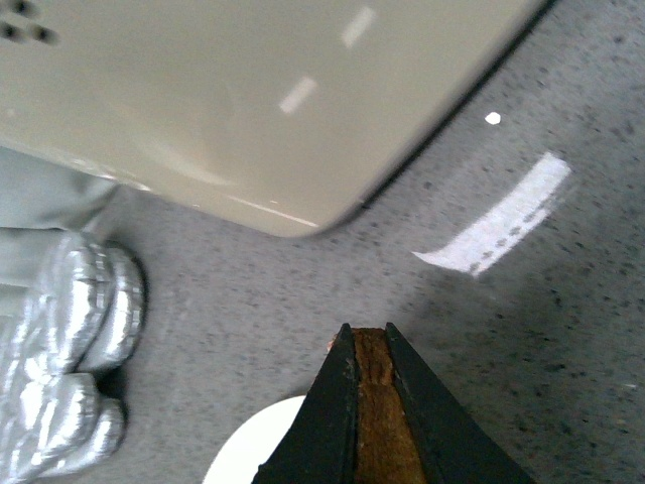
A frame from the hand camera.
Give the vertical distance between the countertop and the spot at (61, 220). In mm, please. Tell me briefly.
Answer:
The spot at (61, 220) is 29 mm above the countertop.
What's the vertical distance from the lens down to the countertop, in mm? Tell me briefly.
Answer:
The lens's height over the countertop is 160 mm.
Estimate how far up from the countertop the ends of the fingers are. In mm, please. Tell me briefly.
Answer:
The fingertips are 74 mm off the countertop.
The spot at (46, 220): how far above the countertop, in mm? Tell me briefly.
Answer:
The spot at (46, 220) is 41 mm above the countertop.
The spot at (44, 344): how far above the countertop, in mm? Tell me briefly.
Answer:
Relative to the countertop, the height of the spot at (44, 344) is 39 mm.
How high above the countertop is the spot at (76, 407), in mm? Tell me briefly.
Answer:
Measured up from the countertop, the spot at (76, 407) is at 36 mm.
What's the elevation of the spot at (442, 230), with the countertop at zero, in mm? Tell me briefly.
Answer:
Measured up from the countertop, the spot at (442, 230) is at 0 mm.
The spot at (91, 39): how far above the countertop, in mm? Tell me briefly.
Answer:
Relative to the countertop, the height of the spot at (91, 39) is 133 mm.
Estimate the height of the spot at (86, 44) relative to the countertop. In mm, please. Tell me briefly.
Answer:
Relative to the countertop, the height of the spot at (86, 44) is 134 mm.
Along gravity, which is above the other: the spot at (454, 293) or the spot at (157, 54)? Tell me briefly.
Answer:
The one that's higher is the spot at (157, 54).
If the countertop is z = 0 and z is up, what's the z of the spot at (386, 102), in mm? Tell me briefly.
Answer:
Relative to the countertop, the height of the spot at (386, 102) is 46 mm.
